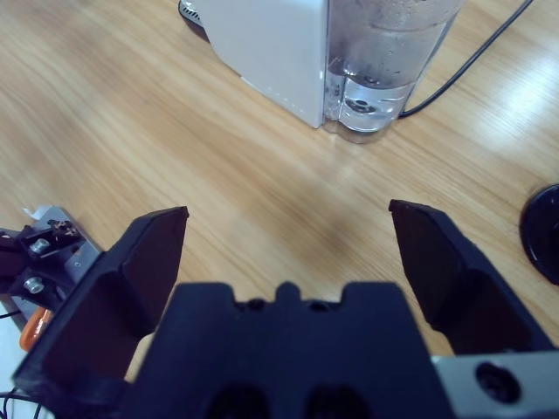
**Question:** Depth of pixel (x=147, y=17) from the viewer?
**Answer:** Around 37.8 cm.

**Question:** Give the depth of pixel (x=148, y=89) relative to the camera.
**Answer:** Around 34.6 cm.

**Question:** quick check: pixel (x=79, y=35) or pixel (x=95, y=220) closer to cam?
**Answer:** Pixel (x=95, y=220).

